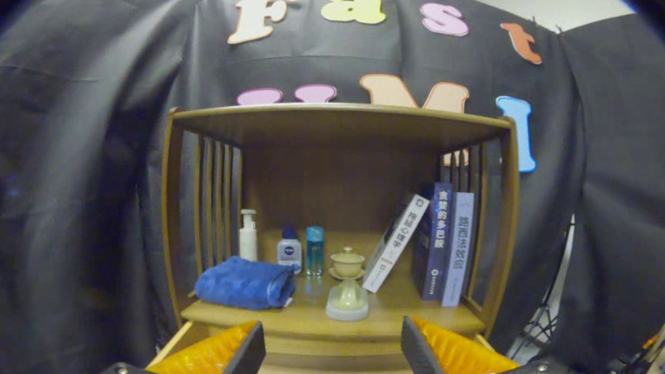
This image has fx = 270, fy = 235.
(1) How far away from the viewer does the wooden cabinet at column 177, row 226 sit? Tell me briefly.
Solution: Approximately 40.2 centimeters.
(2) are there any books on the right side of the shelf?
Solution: Yes, there are.
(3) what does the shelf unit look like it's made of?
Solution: It looks like it's made of wood.
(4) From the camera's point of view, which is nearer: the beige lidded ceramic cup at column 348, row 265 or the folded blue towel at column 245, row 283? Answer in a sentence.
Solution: The folded blue towel is nearer.
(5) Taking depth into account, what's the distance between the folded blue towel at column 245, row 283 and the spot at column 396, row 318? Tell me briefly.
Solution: roughly 27.6 centimeters
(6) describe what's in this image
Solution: Two orange gripper fingers face a wooden shelf holding a blue towel, some bottles, a lidded cup, a pale green and white item and three books, with colorful letters on a black curtain behind it.
